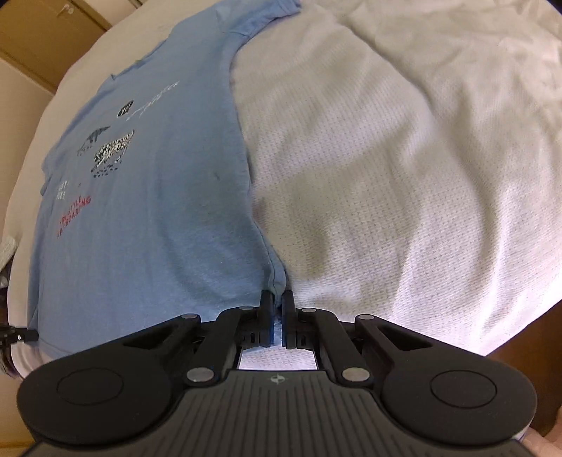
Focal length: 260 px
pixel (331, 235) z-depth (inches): 6.0
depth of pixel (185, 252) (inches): 6.5
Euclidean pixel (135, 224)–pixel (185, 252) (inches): 2.4
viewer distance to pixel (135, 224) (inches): 7.4
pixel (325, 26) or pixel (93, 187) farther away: pixel (93, 187)
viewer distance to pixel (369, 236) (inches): 5.7
